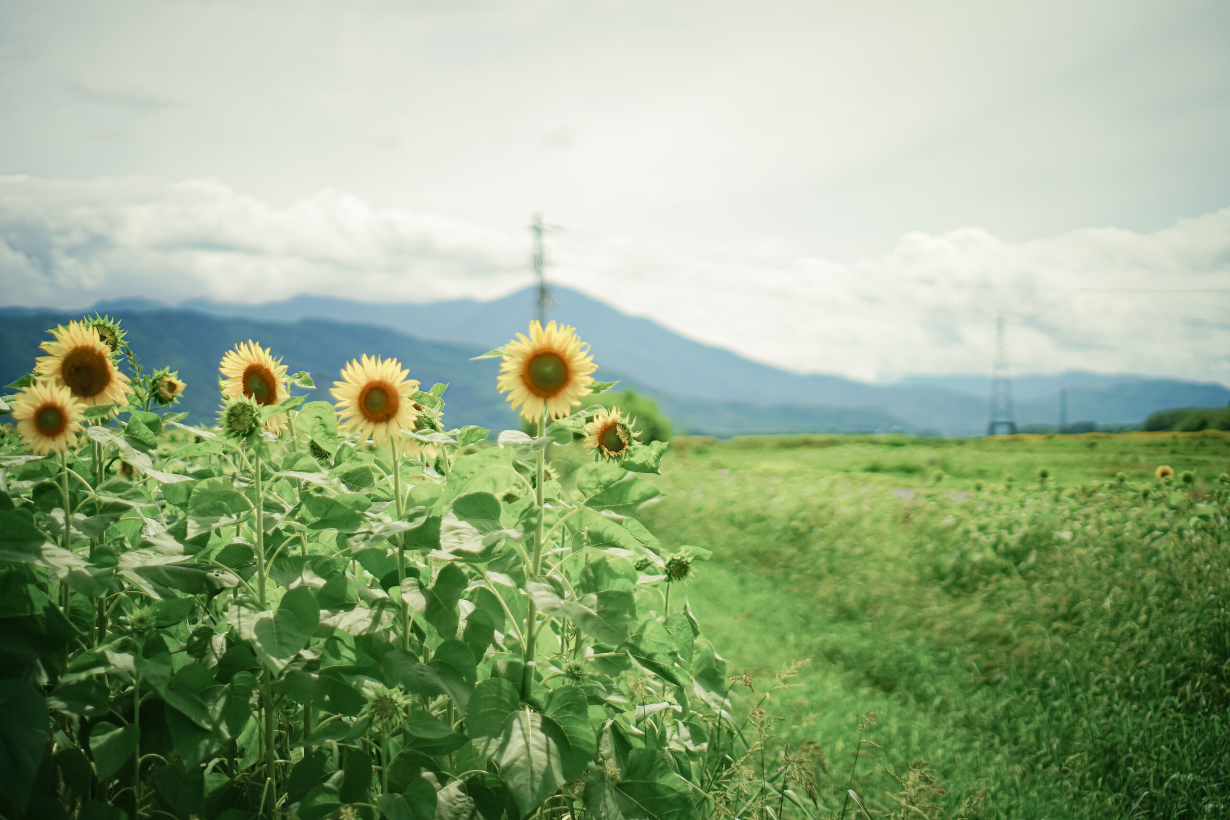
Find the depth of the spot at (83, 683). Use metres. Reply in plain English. The estimated depth of the spot at (83, 683) from the camera is 1.66 metres.
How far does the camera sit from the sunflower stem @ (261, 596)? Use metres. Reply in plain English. In camera coordinates, the sunflower stem @ (261, 596) has a depth of 1.80 metres.
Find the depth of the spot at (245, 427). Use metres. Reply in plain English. The spot at (245, 427) lies at roughly 1.81 metres from the camera.
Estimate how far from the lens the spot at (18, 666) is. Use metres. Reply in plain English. The depth of the spot at (18, 666) is 1.63 metres.
